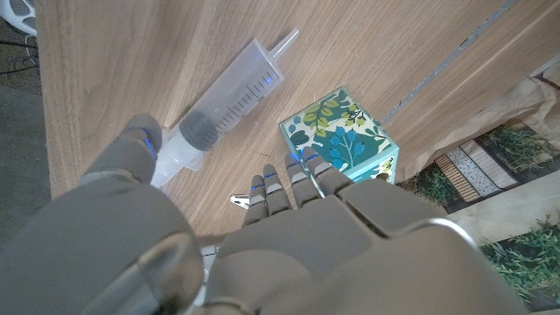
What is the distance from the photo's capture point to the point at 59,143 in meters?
0.236

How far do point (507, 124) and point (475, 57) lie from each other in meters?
0.215

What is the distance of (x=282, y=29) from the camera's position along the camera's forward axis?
0.216 metres

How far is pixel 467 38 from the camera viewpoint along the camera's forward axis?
30.0 centimetres

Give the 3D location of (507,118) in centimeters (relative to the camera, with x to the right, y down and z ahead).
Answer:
(51.4, -8.9, 43.5)

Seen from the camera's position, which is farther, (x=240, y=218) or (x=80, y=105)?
(x=240, y=218)

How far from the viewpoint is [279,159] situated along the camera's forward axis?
0.380 metres

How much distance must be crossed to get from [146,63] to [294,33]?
15.5cm

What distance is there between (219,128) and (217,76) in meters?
0.058

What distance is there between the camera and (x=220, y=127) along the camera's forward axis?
0.225 m

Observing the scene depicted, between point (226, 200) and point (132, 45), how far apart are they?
304 millimetres

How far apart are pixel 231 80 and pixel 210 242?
0.487 meters

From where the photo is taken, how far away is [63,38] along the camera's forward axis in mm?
171

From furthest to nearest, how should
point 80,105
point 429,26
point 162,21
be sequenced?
point 429,26, point 80,105, point 162,21

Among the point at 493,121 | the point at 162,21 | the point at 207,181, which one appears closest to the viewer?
the point at 162,21

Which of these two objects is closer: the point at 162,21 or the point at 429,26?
the point at 162,21

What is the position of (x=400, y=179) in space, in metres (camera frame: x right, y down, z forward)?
(0.370, 0.049, 0.580)

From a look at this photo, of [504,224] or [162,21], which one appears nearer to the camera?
[162,21]

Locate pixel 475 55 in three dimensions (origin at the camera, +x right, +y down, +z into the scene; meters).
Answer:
(0.338, -0.165, 0.331)

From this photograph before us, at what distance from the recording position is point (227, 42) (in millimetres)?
210

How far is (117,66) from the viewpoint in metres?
0.197

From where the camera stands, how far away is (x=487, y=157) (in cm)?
44.1

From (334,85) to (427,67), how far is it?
0.546ft
